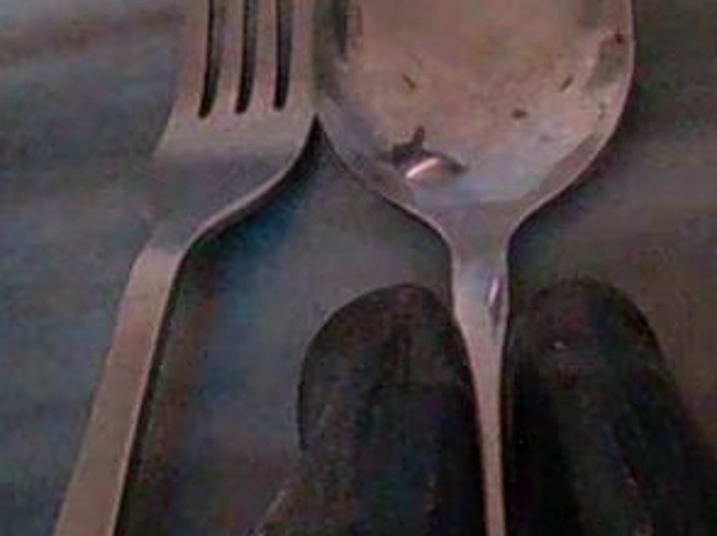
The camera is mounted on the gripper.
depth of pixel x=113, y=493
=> 10.7 cm
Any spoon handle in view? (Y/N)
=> Y
